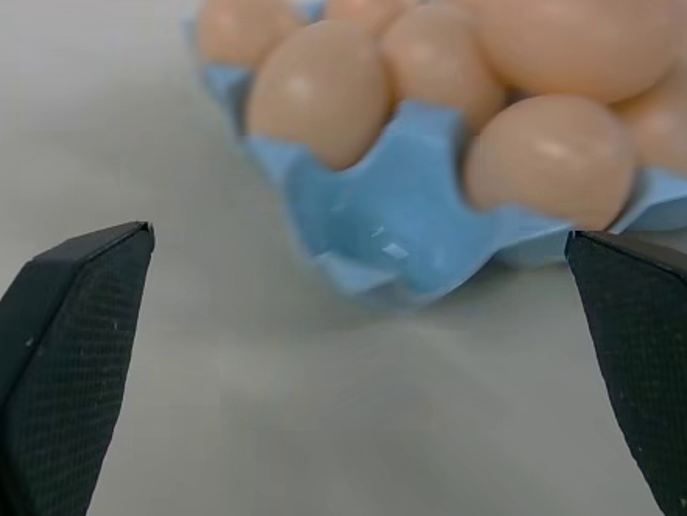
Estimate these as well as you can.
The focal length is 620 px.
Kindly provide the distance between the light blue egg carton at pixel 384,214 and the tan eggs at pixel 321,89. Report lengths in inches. 1.5 inches
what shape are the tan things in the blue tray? rounded ovals
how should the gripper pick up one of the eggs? gently, with a light grip
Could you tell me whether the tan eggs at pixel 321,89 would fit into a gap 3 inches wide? yes
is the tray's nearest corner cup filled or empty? empty
